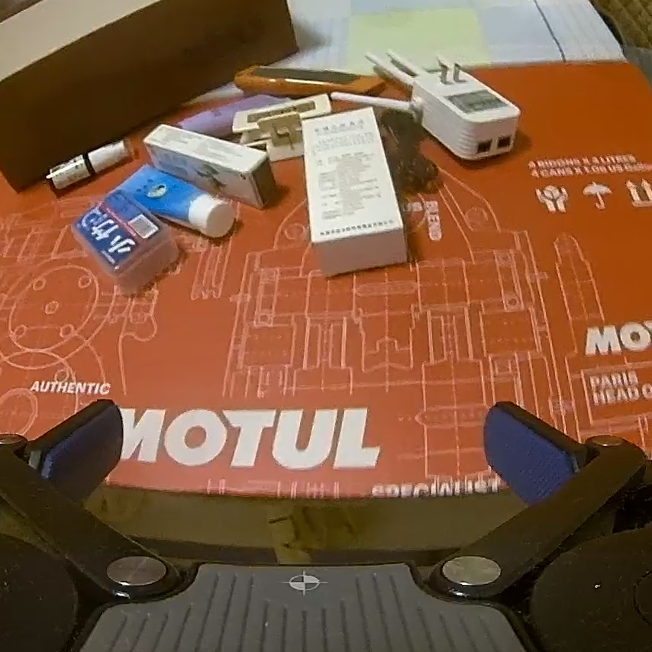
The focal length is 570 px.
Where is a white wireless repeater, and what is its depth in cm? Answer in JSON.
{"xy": [455, 108], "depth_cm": 41.0}
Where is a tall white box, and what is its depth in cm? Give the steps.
Location: (357, 228)
Edge pixels: (308, 200), (392, 183)
Size in the image = sqrt((392 - 308)**2 + (200 - 183)**2) = 86 px
Physical size ~ 5.9 cm
Distance = focal length * physical size / size in the image = 570 * 5.9 / 86 = 39.1 cm
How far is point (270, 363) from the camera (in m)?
0.352
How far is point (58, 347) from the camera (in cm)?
39.5
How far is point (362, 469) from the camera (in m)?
0.296
